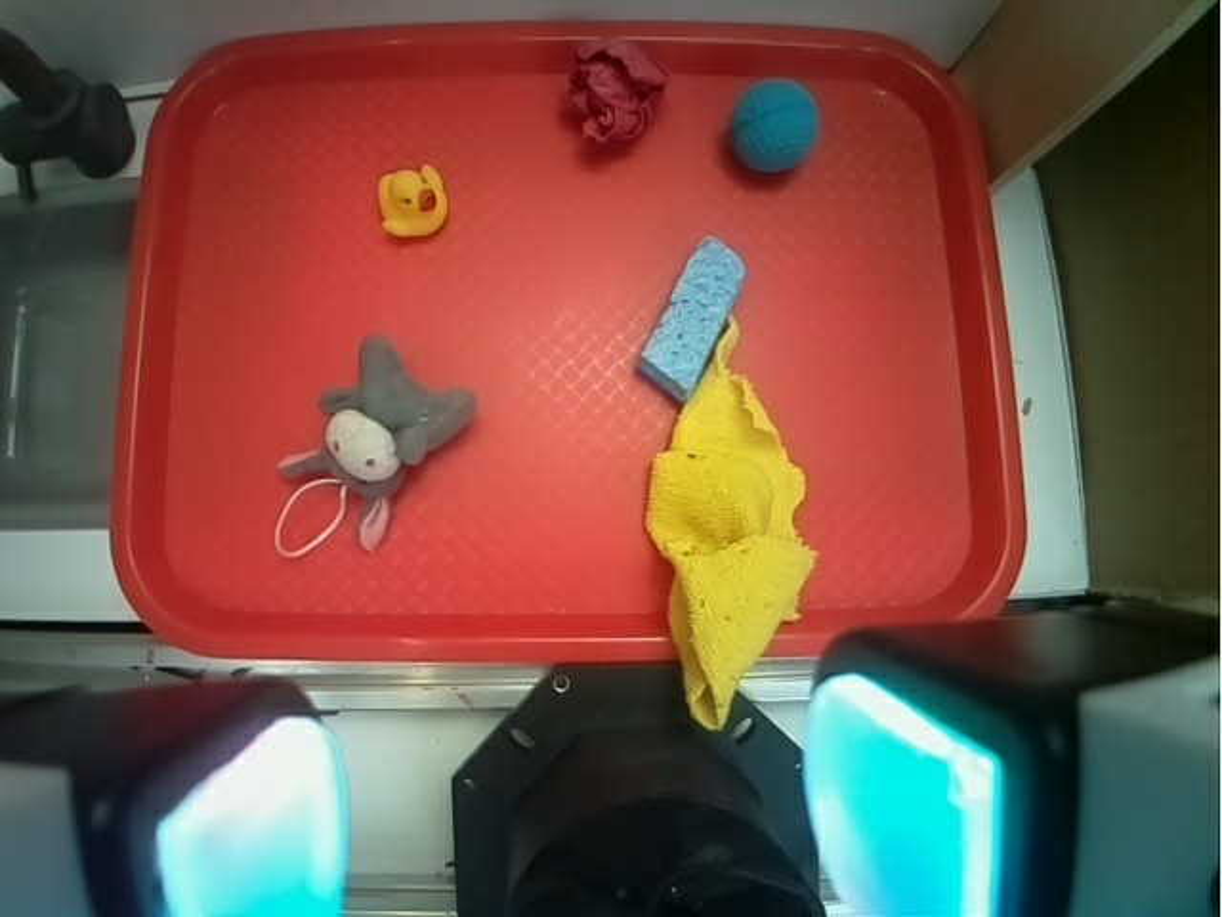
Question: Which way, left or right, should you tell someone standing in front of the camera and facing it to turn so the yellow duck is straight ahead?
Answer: Right

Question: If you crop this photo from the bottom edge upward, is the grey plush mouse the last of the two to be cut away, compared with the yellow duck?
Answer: No

